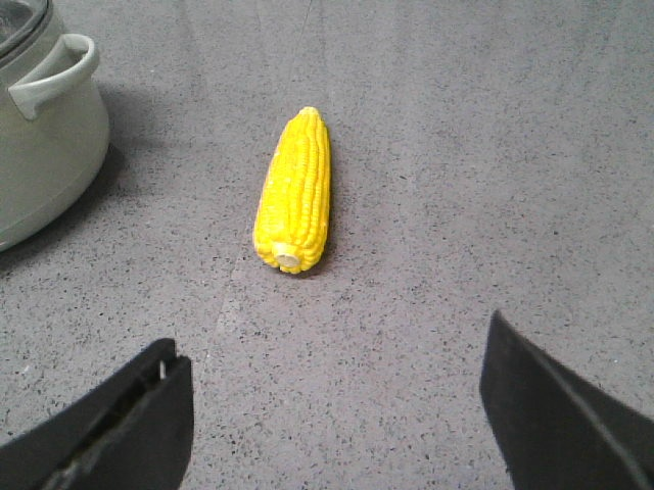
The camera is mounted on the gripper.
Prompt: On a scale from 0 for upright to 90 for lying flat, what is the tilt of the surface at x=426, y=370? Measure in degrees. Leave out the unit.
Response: 90

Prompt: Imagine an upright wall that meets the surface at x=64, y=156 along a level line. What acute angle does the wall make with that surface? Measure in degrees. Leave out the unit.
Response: 2

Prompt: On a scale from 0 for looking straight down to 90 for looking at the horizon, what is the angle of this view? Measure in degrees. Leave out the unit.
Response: 41

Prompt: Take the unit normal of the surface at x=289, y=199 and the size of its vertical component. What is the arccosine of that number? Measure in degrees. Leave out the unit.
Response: 3

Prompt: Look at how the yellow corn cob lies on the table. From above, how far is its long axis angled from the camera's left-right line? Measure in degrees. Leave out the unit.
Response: 84

